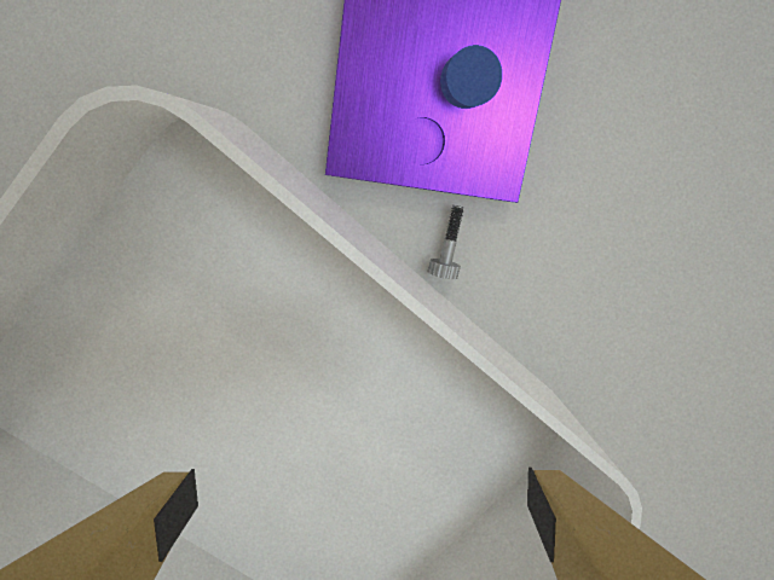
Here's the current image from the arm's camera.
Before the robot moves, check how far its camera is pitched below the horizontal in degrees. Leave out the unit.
73
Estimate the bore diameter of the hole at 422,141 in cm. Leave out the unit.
1.9
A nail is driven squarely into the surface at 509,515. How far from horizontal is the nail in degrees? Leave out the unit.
0
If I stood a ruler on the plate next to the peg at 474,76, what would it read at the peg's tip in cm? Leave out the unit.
1.3
